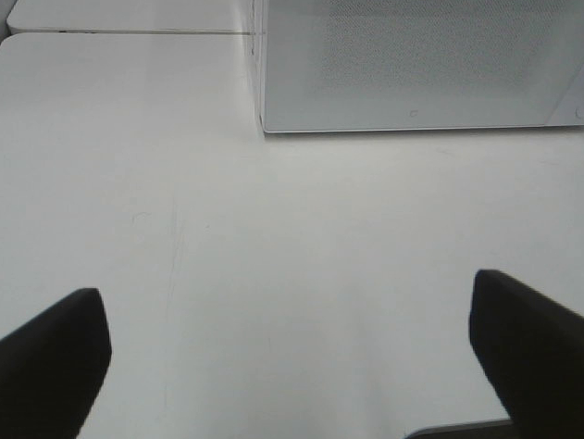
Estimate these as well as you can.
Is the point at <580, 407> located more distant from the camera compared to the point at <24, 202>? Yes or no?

no

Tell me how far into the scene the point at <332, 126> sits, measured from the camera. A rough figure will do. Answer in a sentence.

From the lens, the point at <332, 126> is about 21 inches away.

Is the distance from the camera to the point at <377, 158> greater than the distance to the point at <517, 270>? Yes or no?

yes

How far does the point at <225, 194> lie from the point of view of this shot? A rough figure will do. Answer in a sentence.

The point at <225, 194> sits 19 inches from the camera.

